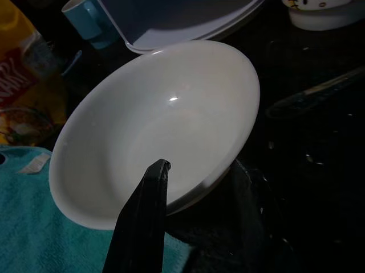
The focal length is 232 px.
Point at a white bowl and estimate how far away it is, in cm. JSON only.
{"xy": [154, 130], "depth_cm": 19.5}
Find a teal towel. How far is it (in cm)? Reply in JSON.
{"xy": [34, 238], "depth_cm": 18.3}
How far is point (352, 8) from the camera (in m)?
0.188
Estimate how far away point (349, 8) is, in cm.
18.8
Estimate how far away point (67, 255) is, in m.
0.162
